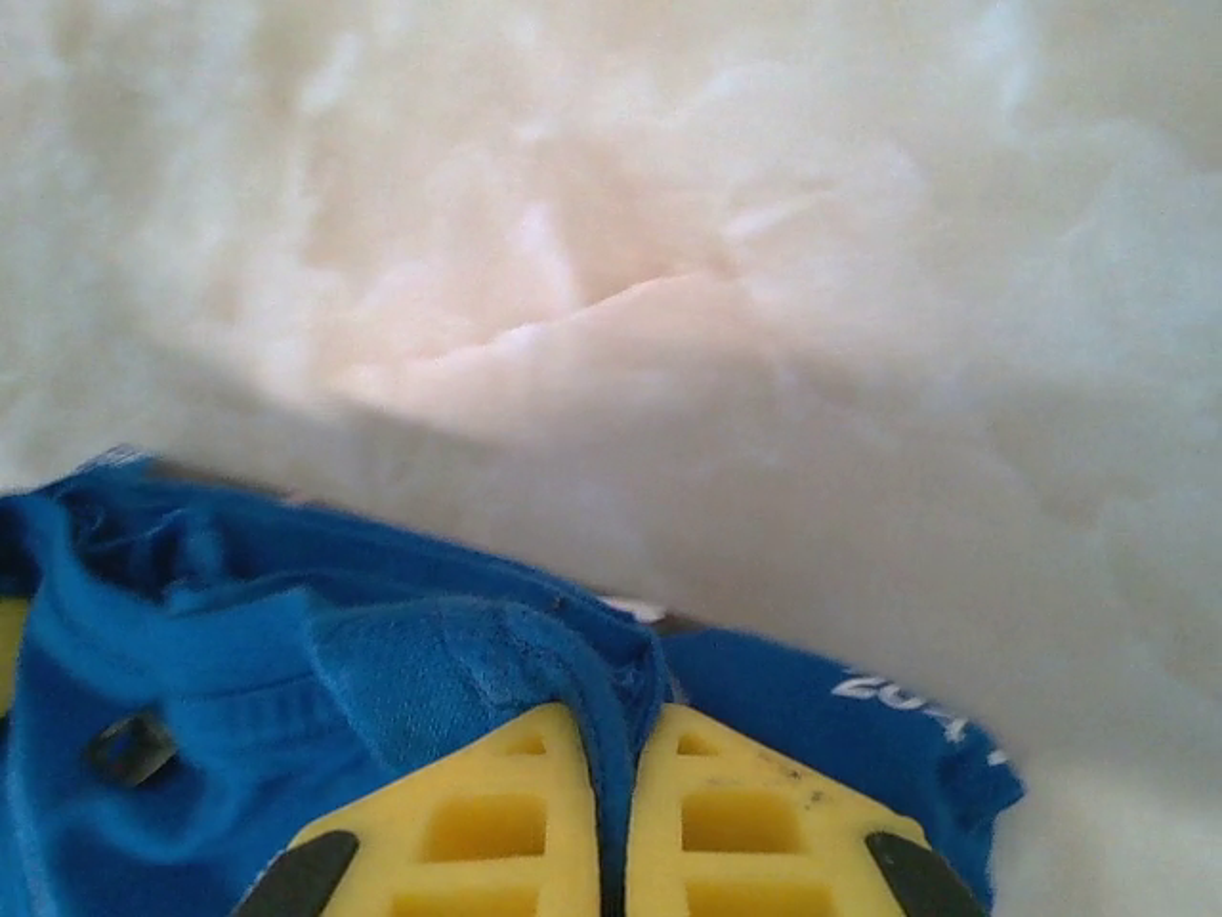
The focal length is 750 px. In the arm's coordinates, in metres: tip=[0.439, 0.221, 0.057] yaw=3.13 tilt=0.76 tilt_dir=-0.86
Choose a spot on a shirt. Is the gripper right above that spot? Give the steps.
Shirt: at (230, 669)
Where the gripper would land: (710, 707)
Offset right in the image ≈ -0.084 m
Offset up in the image ≈ 0.002 m
Image right, in the arm's axes = (cos(yaw), sin(yaw)) = (cos(3.13), sin(3.13)) = (-1.000, 0.012)
Image up, in the arm's axes = (-sin(yaw), cos(yaw)) = (-0.012, -1.000)
Move = offset right × image right + offset up × image up = -0.084 × (-1.000, 0.012) + 0.002 × (-0.012, -1.000) = (0.084, -0.003) m
Goal = tip + move = (0.439, 0.221) + (0.084, -0.003) = (0.523, 0.218) m
Distance to move = √(0.084² + (-0.003)²) = 0.084 m
Lined up (within 0.02 m)? 0.084 ≥ 0.02, so no
